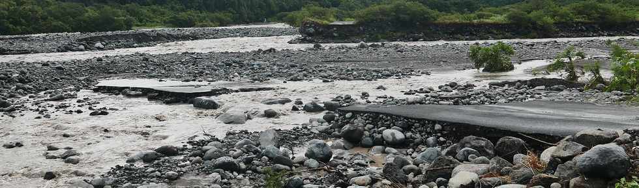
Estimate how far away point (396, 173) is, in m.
5.141
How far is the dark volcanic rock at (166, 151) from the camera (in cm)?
647.7
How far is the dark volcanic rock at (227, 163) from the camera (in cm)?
562.5
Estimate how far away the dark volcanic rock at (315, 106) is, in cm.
884.4
